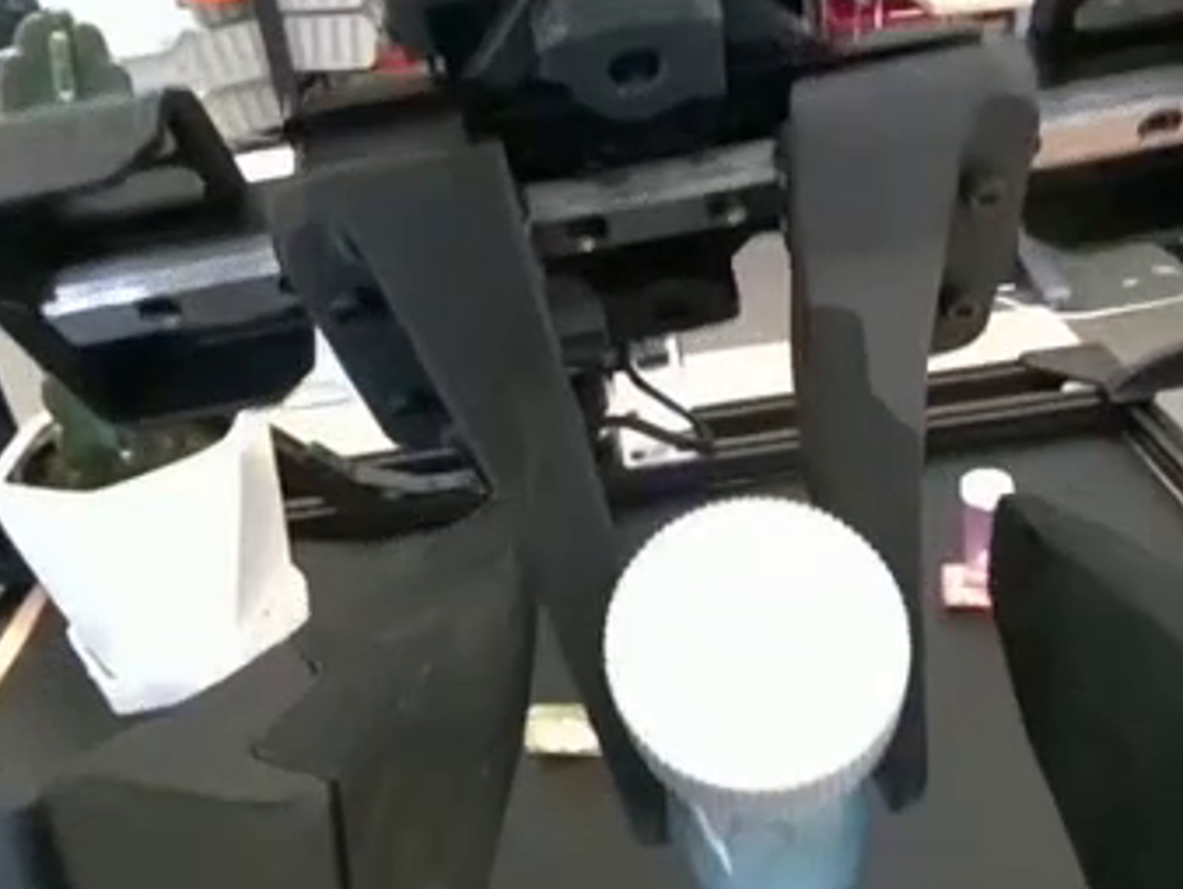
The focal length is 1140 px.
### What width must the gripper clear to close on the white cap at pixel [761, 635]?
The span of the white cap at pixel [761, 635] from edge to edge is 2.7 cm.

### What's the z-distance of the white cap at pixel [761, 635] from the camera?
Seen from the camera, the white cap at pixel [761, 635] lies at a depth of 10.3 cm.

